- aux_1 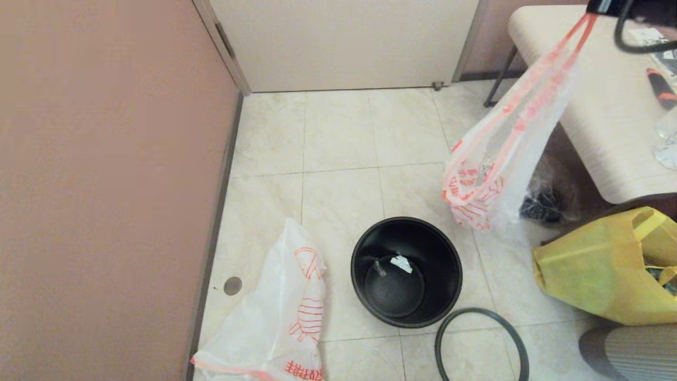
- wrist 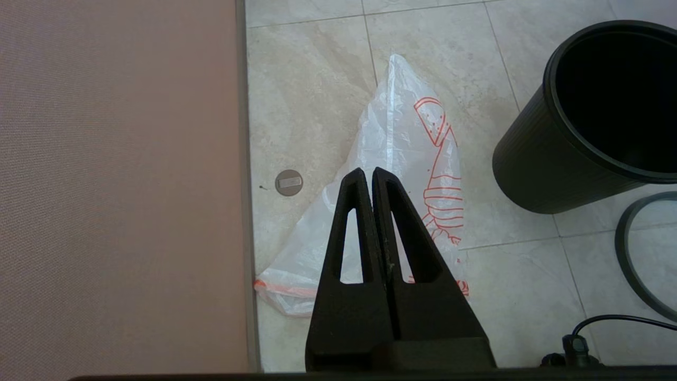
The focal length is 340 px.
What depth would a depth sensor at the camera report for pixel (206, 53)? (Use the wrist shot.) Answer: About 552 mm from the camera.
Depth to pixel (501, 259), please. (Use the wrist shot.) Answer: The camera is 664 mm from pixel (501, 259).
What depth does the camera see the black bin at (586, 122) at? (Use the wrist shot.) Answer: Roughly 655 mm.
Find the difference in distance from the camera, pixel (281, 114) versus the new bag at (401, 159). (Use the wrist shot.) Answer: 197 mm, approximately.
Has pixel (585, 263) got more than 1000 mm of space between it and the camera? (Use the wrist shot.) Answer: no
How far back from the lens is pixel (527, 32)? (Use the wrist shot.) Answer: Looks like 881 mm.
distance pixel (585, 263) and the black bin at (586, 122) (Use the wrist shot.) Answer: I'd say 269 mm.
